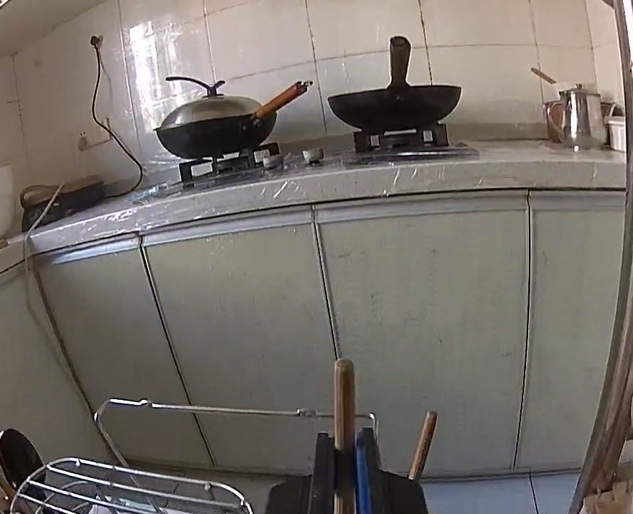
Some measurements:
Operator: Is the spot at (267, 353) farther from the camera than the spot at (30, 34)? Reply YES or NO.
Robot: NO
Operator: Is the spot at (104, 321) farther from the camera than the spot at (207, 81)? Reply YES or NO.
Robot: NO
Operator: what depth is the spot at (394, 450) at
No need to be exact.
Robot: Along the camera's viewing axis, the spot at (394, 450) is 95 centimetres out.
Operator: Estimate how far from the lens the spot at (322, 398) is. No need to be exact.
Robot: Looking through the camera, the spot at (322, 398) is about 94 centimetres away.
Operator: How far would I have to move to get from the spot at (133, 344) to the spot at (104, 321) in a straight line? No need to be exact.
Robot: The real-world distance between the spot at (133, 344) and the spot at (104, 321) is approximately 10 centimetres.
